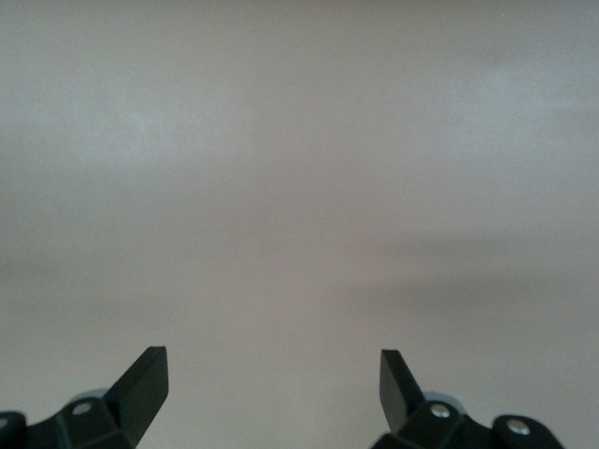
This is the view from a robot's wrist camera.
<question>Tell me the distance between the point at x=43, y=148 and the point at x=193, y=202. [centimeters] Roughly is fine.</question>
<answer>roughly 24 cm</answer>
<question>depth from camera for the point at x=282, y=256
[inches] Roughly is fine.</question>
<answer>roughly 22 in</answer>
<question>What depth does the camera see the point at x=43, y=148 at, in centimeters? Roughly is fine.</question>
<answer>roughly 54 cm</answer>
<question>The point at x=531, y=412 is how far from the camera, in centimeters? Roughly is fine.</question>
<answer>roughly 61 cm</answer>
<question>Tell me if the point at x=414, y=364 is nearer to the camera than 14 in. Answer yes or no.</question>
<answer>no</answer>
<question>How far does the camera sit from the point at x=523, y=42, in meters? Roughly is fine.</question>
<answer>roughly 0.52 m</answer>
